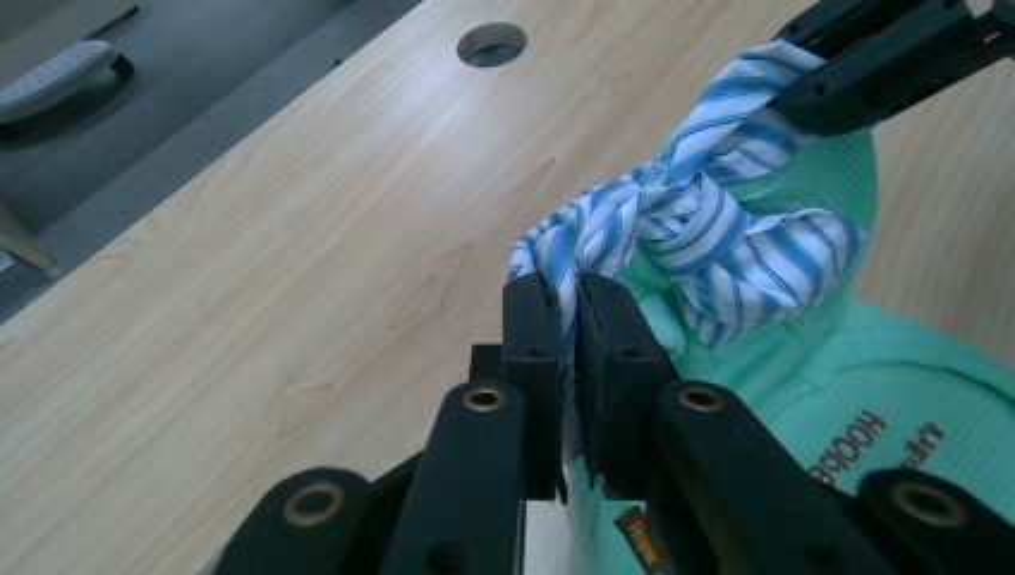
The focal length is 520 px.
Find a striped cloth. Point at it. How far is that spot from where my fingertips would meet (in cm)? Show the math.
Where the fingertips would meet: pixel (552, 322), depth ≈ 11.4 cm
Striped cloth: pixel (755, 267), depth ≈ 11.7 cm
Forward = object depth - fingertip depth = 11.7 - 11.4 = 0.3 cm
Right of the fingertips ≈ 4.6 cm
Down from the fingertips ≈ -1.2 cm
Total distance = sqrt(forward^2 + right^2 + down^2) = sqrt(0.3^2 + 4.6^2 + (-1.2)^2) = 4.8 cm
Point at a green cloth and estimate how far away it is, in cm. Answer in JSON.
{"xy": [874, 396], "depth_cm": 19.7}
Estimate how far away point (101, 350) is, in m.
0.277
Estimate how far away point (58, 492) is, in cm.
24.0
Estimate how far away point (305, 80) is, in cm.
121.4
